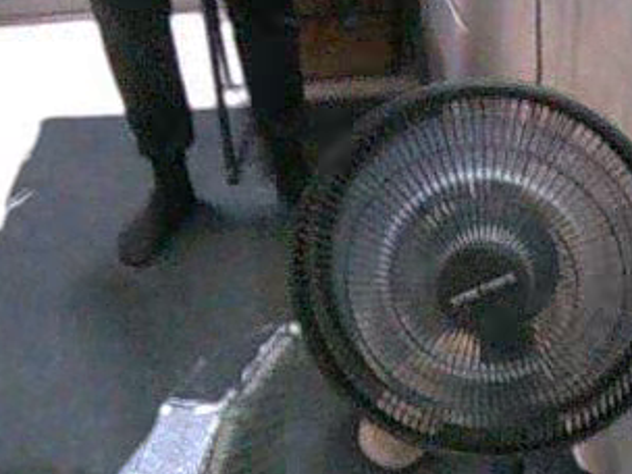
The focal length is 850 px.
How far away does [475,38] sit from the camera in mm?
1337

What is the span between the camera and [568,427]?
2.240 ft

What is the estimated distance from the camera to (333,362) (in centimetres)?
71.6

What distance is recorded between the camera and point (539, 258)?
668mm

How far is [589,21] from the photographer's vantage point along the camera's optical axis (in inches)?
34.33

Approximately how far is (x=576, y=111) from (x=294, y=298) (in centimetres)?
27.0

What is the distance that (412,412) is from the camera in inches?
27.76

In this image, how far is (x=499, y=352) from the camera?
69.1 cm

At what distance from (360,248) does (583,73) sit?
1.214 ft

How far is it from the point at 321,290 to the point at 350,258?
0.116ft

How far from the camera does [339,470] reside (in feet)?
3.48

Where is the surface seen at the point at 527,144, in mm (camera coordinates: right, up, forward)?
(162, 72, 656)

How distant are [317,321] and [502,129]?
8.41 inches

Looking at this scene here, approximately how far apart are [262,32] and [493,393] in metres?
0.80

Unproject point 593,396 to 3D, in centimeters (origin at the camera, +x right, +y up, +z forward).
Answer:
(22.9, -13.0, 67.8)

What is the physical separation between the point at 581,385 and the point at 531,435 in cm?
5.9

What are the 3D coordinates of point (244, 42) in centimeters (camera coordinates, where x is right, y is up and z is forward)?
(-10.1, 28.7, 136.1)

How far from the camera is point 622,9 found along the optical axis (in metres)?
0.79
